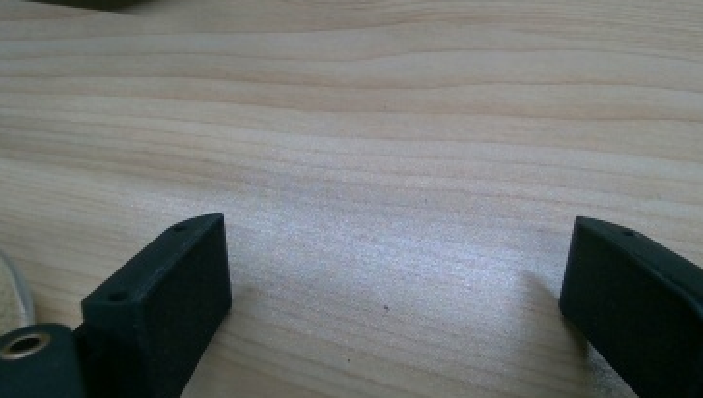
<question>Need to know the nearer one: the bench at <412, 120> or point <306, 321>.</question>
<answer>Point <306, 321>.</answer>
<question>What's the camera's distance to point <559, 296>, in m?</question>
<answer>~0.118 m.</answer>
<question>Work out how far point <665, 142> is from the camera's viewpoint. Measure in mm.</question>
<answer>~140 mm.</answer>
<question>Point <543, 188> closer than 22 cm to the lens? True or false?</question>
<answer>True.</answer>
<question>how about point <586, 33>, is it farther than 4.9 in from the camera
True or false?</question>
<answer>True.</answer>
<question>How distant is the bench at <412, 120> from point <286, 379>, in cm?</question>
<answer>~9.6 cm.</answer>
